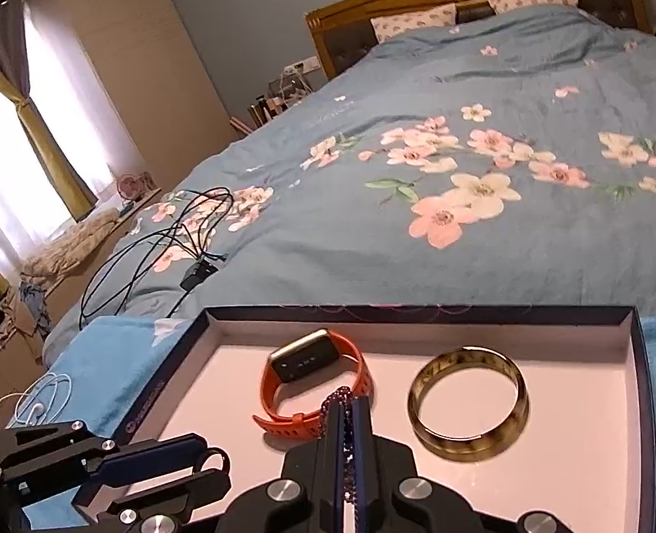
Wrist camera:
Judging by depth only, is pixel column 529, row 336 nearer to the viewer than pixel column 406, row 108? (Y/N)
Y.

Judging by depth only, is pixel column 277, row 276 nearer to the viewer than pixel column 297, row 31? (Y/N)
Y.

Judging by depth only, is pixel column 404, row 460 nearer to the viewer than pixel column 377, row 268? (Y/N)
Y.

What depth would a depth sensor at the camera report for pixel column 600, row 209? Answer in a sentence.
The camera is 37.4 centimetres from pixel column 600, row 209.

